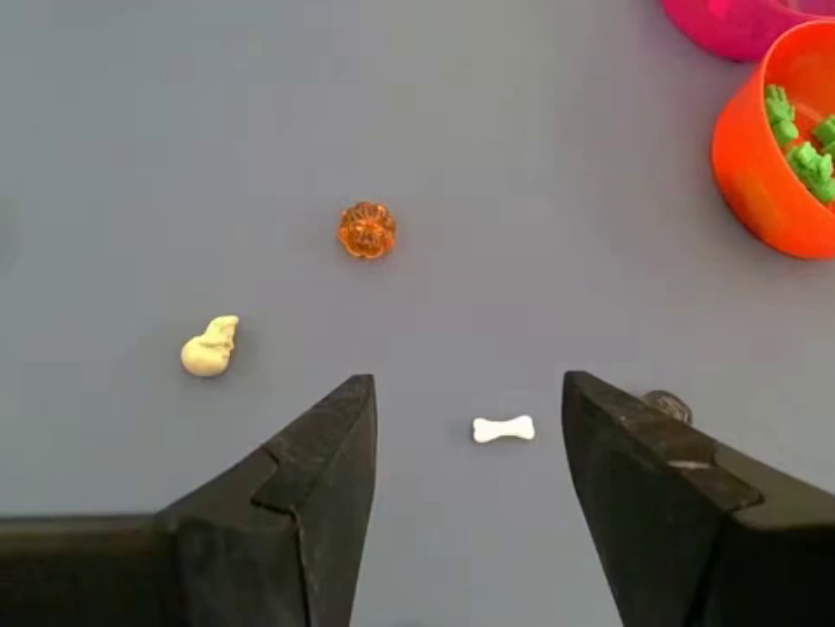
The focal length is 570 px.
Q: Which direction, left or right in the image, do you nudge the white bone at (x=503, y=429) to move it farther from the white skull at (x=209, y=349)? Answer in JSON.
A: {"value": "right"}
Q: Which side of the image, right or left, is nearer to the white skull at (x=209, y=349)? Answer in JSON.
A: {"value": "left"}
